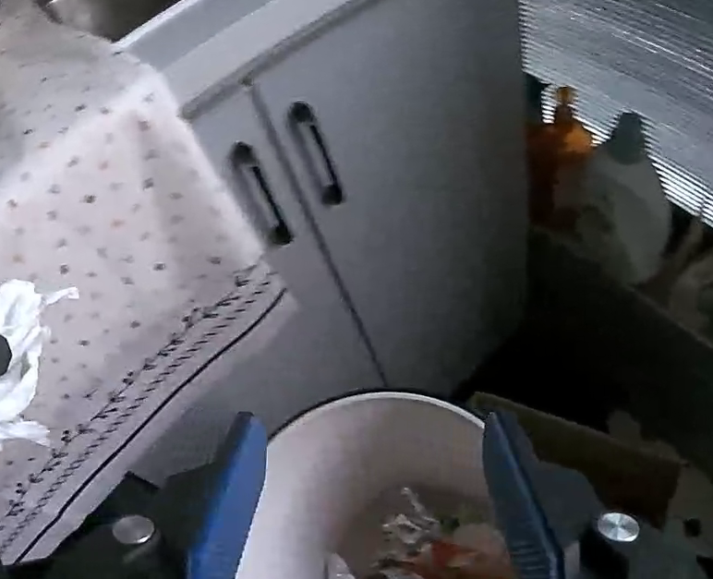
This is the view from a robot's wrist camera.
- Give the depth of point (693, 349) relative to the camera.
A: 102.9 cm
B: 72.5 cm
- B: 72.5 cm
- Checking: how far is point (501, 112) from point (320, 428)?
A: 74.6 cm
B: 129.2 cm
C: 43.1 cm
D: 24.9 cm
- C: 43.1 cm
- What distance separates point (350, 177) from the camera?
A: 55.0 cm
B: 27.0 cm
C: 13.2 cm
D: 6.5 cm
- A: 55.0 cm
- How far is point (651, 496) from where the picture was taken?
A: 121.6 cm
B: 59.9 cm
C: 247.0 cm
- B: 59.9 cm
